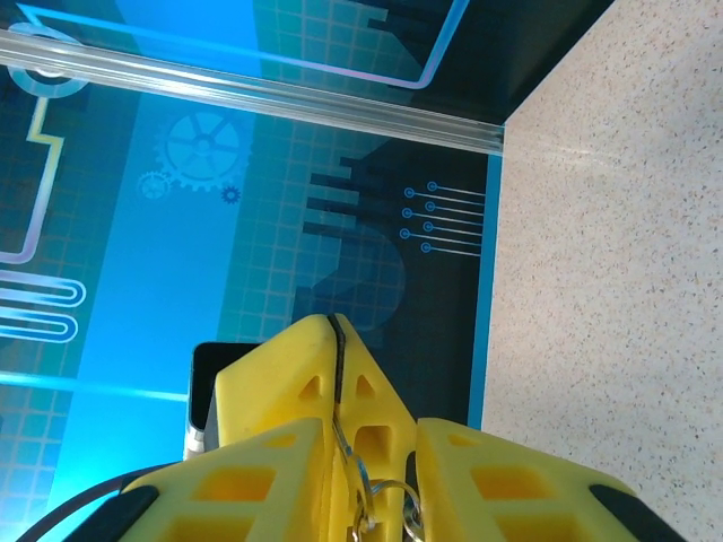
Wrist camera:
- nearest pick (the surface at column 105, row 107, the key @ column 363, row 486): key @ column 363, row 486
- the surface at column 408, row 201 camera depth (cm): 76
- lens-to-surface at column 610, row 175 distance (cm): 43
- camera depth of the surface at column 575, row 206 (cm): 48
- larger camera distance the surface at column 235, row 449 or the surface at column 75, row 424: surface at column 75, row 424
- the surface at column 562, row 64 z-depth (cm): 56
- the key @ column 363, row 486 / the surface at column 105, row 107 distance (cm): 81
